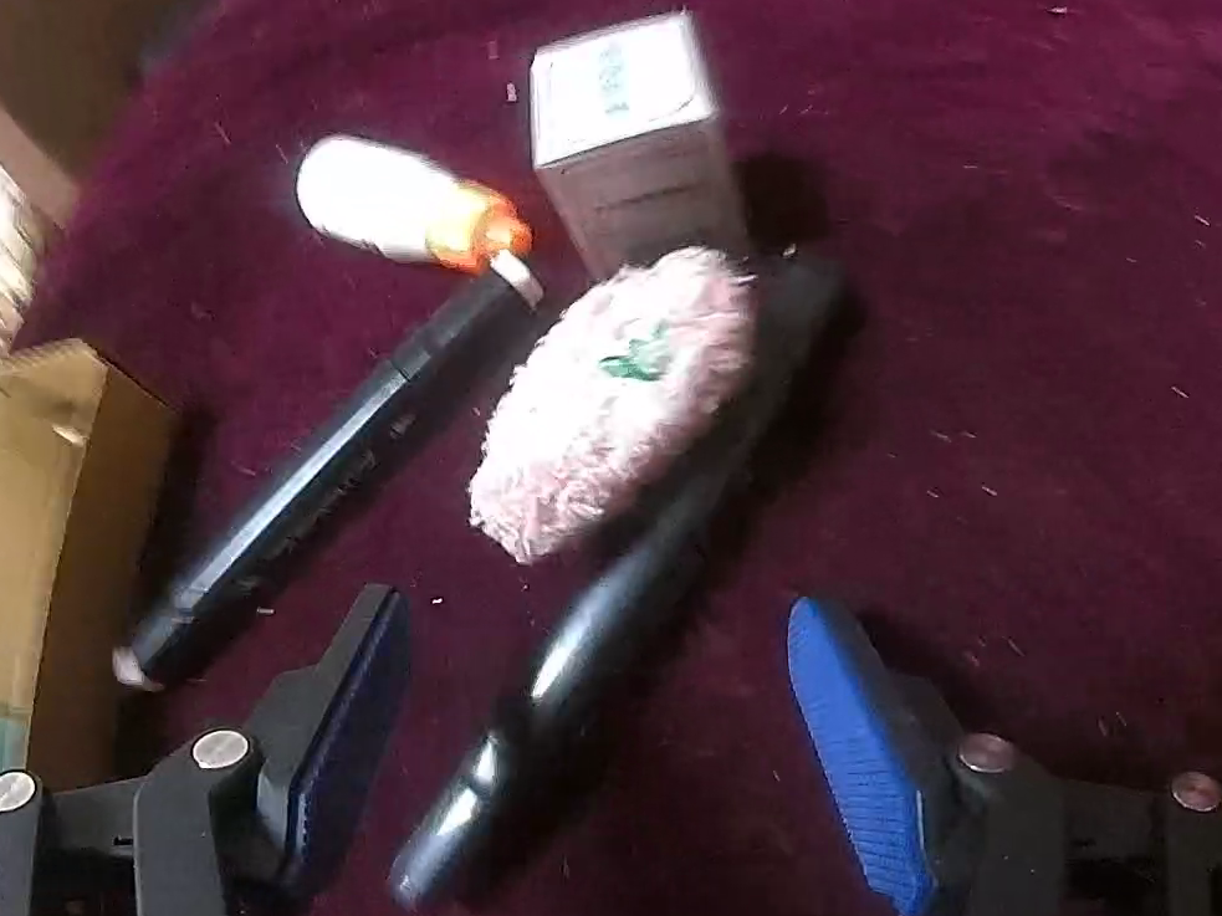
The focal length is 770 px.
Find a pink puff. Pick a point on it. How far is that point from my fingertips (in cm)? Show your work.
Where the fingertips would meet: pixel (603, 611), depth ≈ 12.9 cm
Pink puff: pixel (640, 364), depth ≈ 12.1 cm
Ahead = object depth - fingertip depth = 12.1 - 12.9 = -0.8 cm
Right of the fingertips ≈ 0.6 cm
Down from the fingertips ≈ -4.2 cm
Straight-line distance = √(ahead² + right² + down²) = √((-0.8)² + 0.6² + (-4.2)²) = 4.3 cm
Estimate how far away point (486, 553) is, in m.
0.153
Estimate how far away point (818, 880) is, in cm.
10.3
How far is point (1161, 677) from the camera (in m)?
0.096
